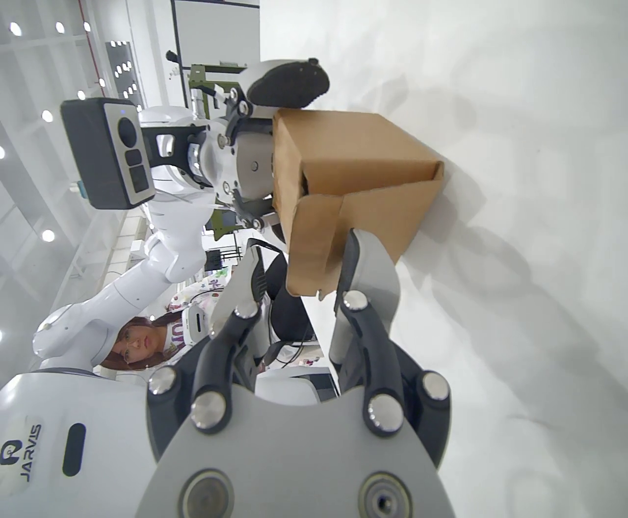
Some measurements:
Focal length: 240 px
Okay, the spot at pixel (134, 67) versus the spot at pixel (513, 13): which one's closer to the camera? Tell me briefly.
Looks like the spot at pixel (513, 13).
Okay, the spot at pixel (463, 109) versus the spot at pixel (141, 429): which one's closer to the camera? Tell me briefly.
Looks like the spot at pixel (463, 109).
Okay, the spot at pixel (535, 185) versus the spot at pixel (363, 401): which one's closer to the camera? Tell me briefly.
Looks like the spot at pixel (363, 401).
